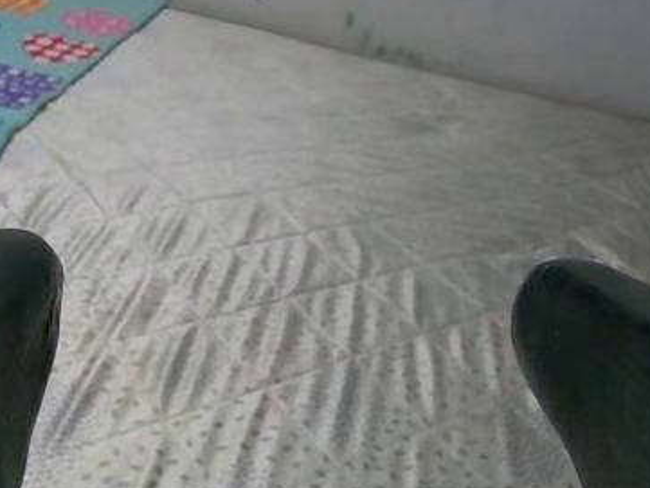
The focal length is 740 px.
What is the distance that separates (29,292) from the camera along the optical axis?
0.085 m

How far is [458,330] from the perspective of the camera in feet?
2.533

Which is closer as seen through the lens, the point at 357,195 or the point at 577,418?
the point at 577,418

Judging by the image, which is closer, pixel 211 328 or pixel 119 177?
pixel 211 328

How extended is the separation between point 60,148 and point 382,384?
507 mm

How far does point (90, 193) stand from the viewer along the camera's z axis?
2.694 ft

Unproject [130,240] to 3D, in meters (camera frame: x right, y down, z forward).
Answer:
(-0.207, -0.004, 0.764)

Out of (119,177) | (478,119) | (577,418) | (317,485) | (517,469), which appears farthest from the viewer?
(478,119)

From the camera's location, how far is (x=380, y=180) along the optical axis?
1013mm

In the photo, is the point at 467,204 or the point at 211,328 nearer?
the point at 211,328

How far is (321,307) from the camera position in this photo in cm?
74.6

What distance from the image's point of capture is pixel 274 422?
60.2 cm

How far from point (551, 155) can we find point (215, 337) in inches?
30.44

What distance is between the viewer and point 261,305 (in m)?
0.725

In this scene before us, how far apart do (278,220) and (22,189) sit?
0.968 ft

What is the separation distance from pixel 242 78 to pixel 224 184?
1.236 feet

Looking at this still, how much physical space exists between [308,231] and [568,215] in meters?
0.413

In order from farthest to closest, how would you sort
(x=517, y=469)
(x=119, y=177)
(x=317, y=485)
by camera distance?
(x=119, y=177)
(x=517, y=469)
(x=317, y=485)

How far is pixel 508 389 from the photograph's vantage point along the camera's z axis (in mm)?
713

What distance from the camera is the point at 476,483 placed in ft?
1.980

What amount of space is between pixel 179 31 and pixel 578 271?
4.410ft

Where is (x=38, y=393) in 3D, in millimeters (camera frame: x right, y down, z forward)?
(-37, 19, 91)

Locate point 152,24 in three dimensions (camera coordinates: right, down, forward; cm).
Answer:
(-32.4, -41.2, 134.0)
